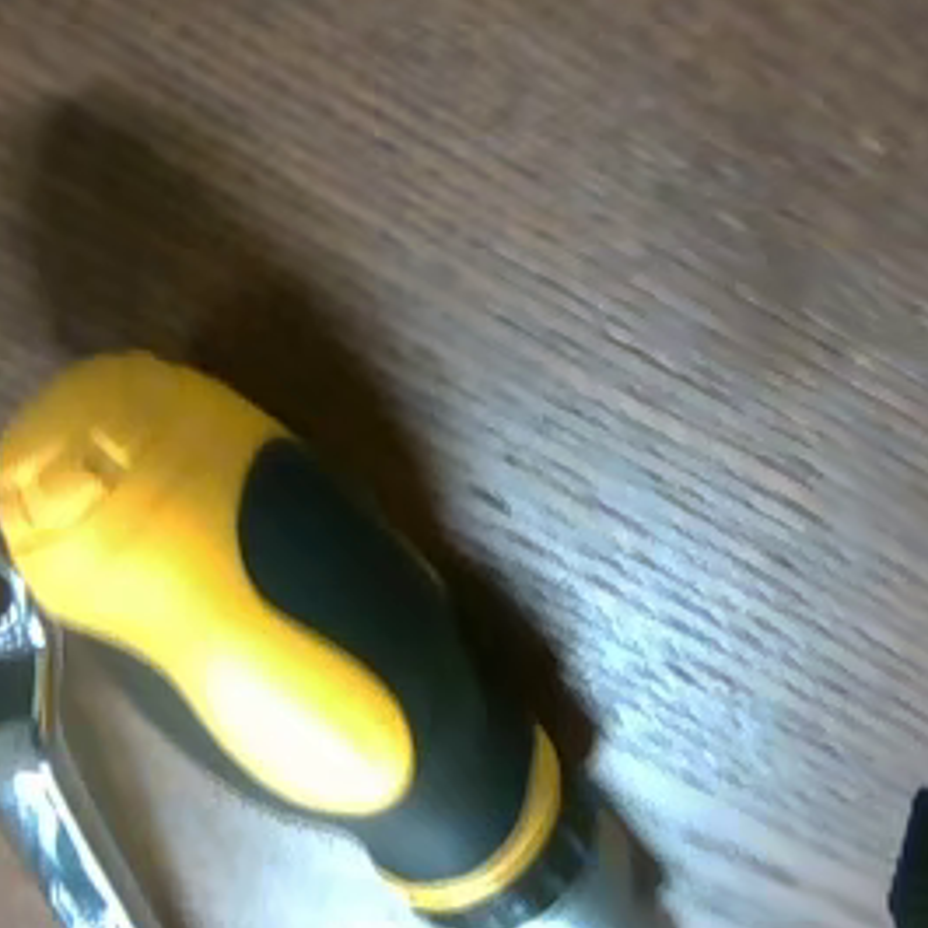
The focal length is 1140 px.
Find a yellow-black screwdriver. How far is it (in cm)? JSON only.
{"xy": [201, 551], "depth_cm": 9.5}
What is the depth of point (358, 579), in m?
0.102
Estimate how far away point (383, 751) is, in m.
0.104
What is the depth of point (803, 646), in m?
0.132
